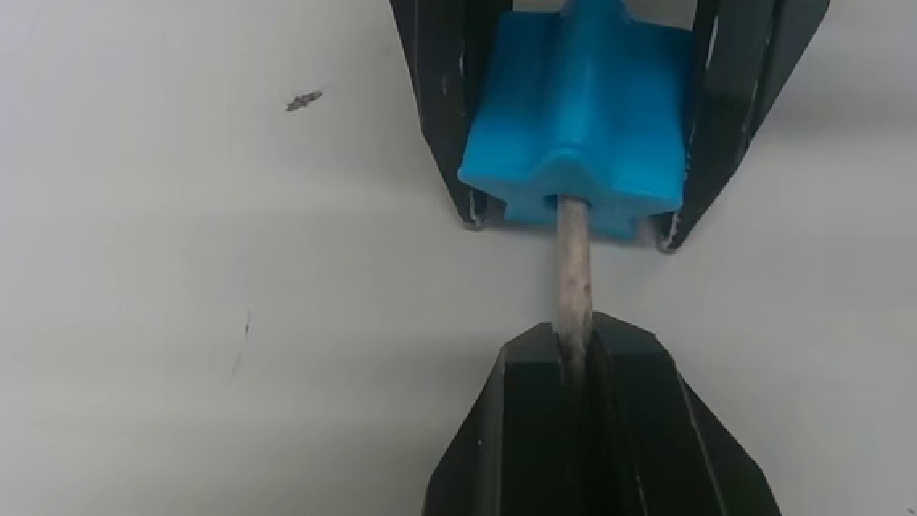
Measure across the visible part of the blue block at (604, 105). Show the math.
Actual span ≈ 3.0 cm
Edges: (484, 88), (682, 117)
Span in pixels = √((682 - 484)² + (117 - 88)²) = 200 px
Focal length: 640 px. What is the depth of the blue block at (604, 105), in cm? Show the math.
Distance from the camera = focal length · actual span / span in pixels = 640 · 3.0 / 200 = 9.6 cm
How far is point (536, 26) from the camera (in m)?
0.102
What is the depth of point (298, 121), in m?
0.123
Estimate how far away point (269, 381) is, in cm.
11.0
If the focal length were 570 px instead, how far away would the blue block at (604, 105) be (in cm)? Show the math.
Distance from the camera = focal length · actual span / span in pixels = 570 · 3.0 / 200 = 8.6 cm
